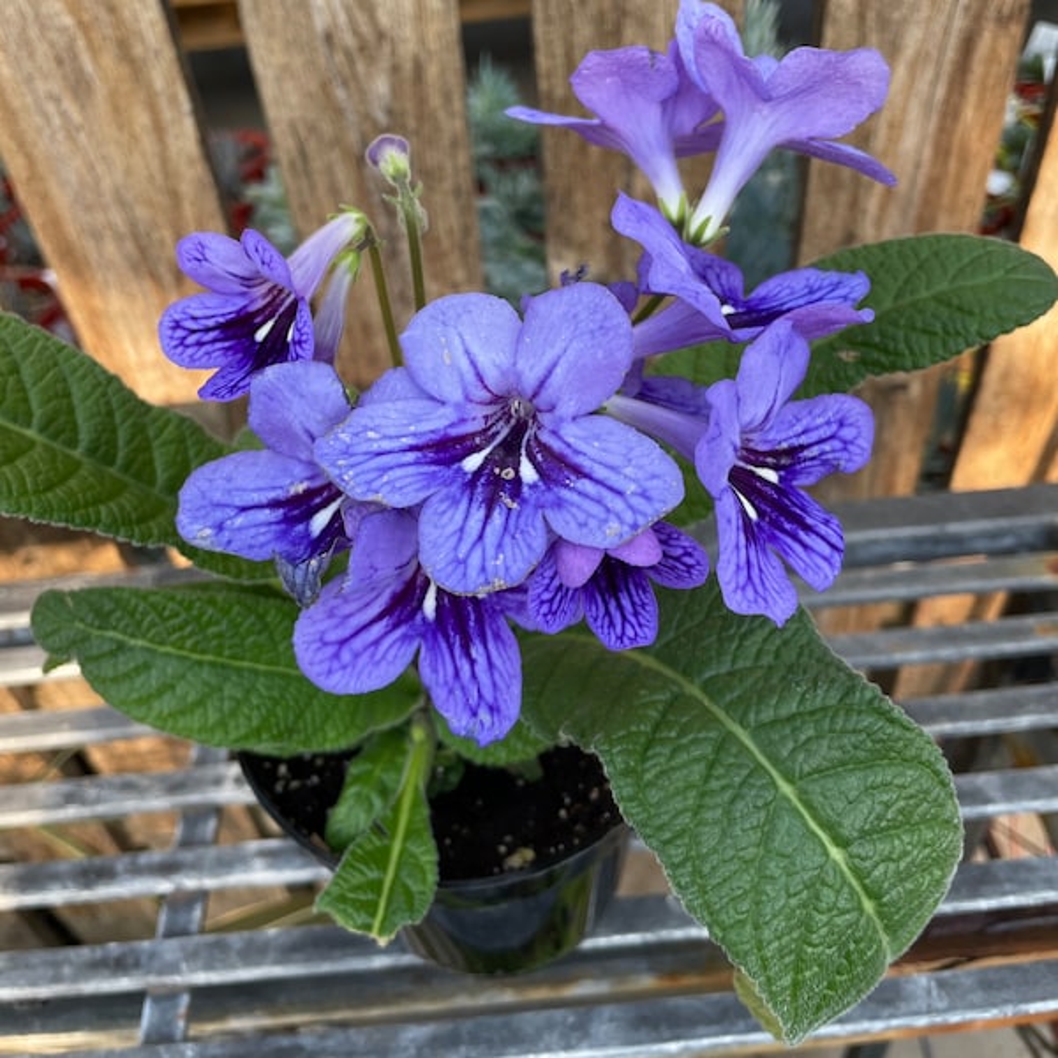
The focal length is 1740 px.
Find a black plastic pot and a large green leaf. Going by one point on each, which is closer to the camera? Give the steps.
Black plastic pot: at (464, 905), depth ≈ 48.8 cm
Large green leaf: at (764, 792), depth ≈ 42.3 cm
Compare the depths: 42.3 < 48.8
Closer: large green leaf
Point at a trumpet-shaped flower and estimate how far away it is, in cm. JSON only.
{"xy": [506, 438], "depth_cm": 38.0}
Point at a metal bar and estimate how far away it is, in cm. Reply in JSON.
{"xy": [182, 923], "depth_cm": 54.9}
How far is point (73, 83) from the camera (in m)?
0.59
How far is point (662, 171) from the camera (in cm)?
43.5
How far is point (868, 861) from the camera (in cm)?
41.4
